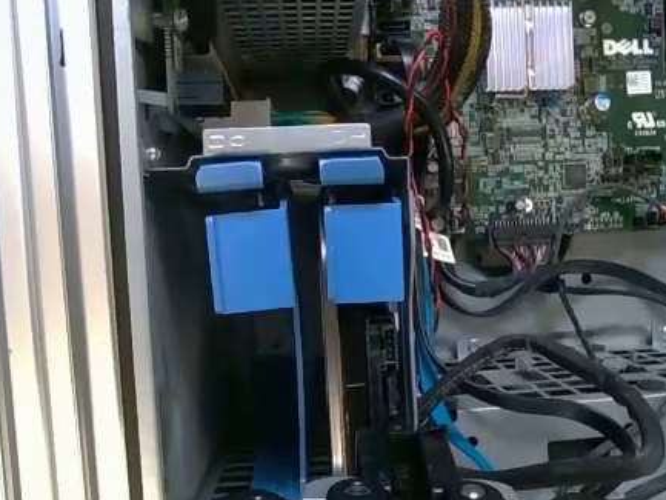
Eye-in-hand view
(1) Let me know the depth of the point at x=260, y=193.
Solution: 16.6 cm.
(2) Which is further into the scene, the point at x=417, y=96 or the point at x=382, y=408?
Solution: The point at x=417, y=96.
(3) How do the point at x=392, y=133 and the point at x=331, y=342 compare, which is closer to the camera?
Solution: The point at x=331, y=342.
(4) From where this photo was taken, how far away is the point at x=136, y=117?
Solution: 15.1 cm.
